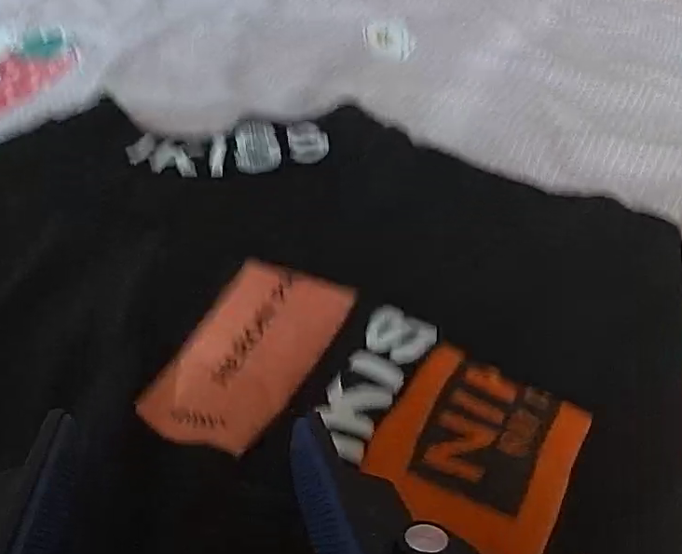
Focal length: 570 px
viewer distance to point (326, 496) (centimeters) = 9.3
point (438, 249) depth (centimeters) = 20.5
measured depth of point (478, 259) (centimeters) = 20.0
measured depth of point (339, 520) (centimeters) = 8.6
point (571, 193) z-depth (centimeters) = 23.0
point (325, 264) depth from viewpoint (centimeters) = 20.1
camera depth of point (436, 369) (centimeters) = 16.4
